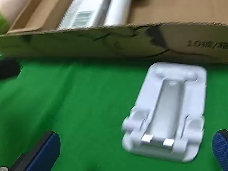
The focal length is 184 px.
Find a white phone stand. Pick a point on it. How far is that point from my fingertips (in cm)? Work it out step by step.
Where the fingertips would meet: pixel (135, 127), depth ≈ 12.9 cm
White phone stand: pixel (167, 113), depth ≈ 15.3 cm
Ahead = object depth - fingertip depth = 15.3 - 12.9 = 2.4 cm
Right of the fingertips ≈ 2.7 cm
Down from the fingertips ≈ -0.6 cm
Straight-line distance = √(ahead² + right² + down²) = √(2.4² + 2.7² + (-0.6)²) = 3.7 cm
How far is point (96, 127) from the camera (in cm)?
18.5
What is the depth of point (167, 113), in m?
0.152
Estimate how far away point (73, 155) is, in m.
0.164
